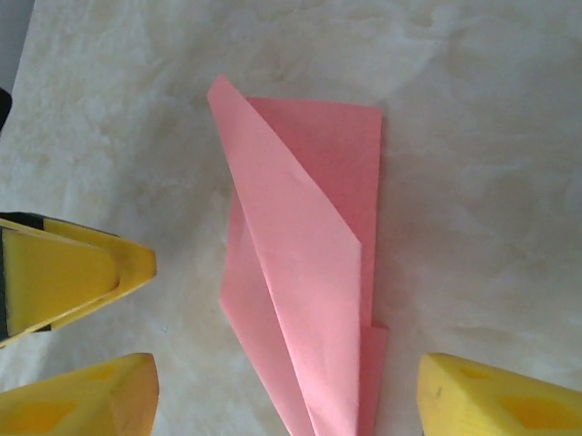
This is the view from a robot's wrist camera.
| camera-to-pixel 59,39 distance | 0.467 m |
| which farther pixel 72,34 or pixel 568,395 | pixel 72,34 |
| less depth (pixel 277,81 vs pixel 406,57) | pixel 406,57 |
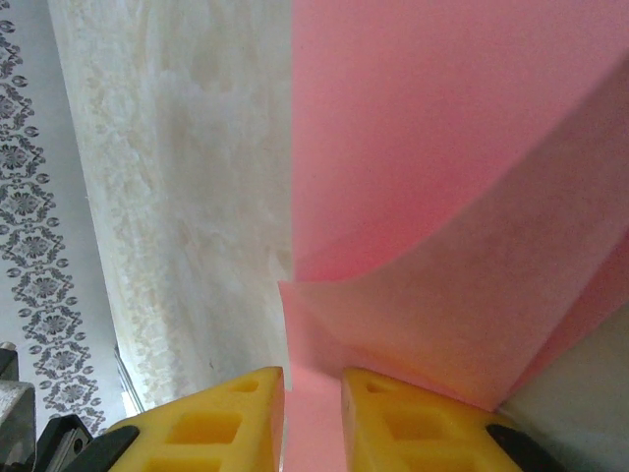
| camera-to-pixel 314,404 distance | 0.111 m |
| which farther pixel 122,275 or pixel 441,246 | pixel 122,275 |
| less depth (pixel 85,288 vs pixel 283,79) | pixel 283,79 |
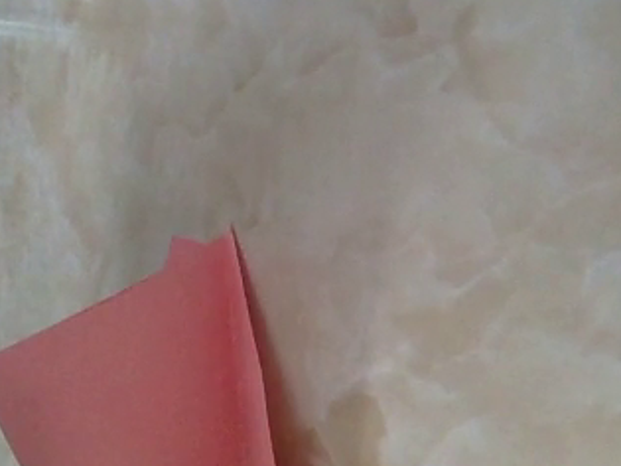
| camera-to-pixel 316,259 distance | 0.217 m |
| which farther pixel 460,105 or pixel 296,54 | pixel 296,54 |
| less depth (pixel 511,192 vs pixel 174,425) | pixel 511,192 |
